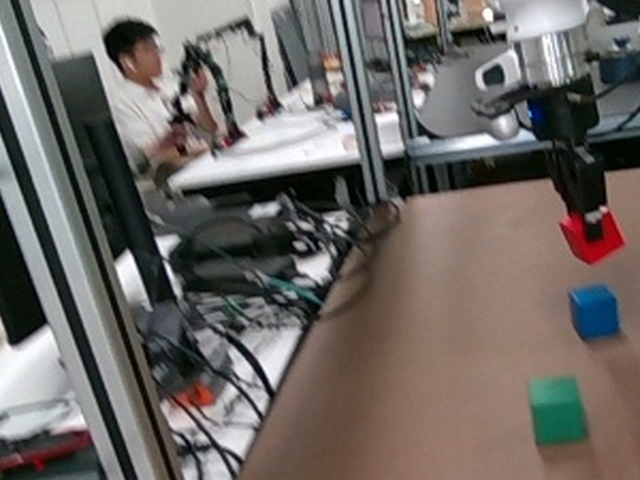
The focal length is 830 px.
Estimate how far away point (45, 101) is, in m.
0.491
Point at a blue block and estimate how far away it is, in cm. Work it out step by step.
Position in the image: (592, 304)
Endpoints: (590, 286), (599, 336)
Apparent size = sqrt((599 - 590)^2 + (336 - 286)^2) = 51 px
True size: about 6.3 cm
Distance from the camera = focal length * true size / apparent size = 830 * 6.3 / 51 = 102.5 cm
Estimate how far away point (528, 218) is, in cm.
152.1
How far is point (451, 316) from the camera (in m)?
1.154
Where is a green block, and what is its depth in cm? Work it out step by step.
Position in the image: (555, 395)
Endpoints: (553, 378), (562, 442)
Apparent size = sqrt((562 - 553)^2 + (442 - 378)^2) = 65 px
True size: about 6.3 cm
Distance from the camera = focal length * true size / apparent size = 830 * 6.3 / 65 = 80.4 cm
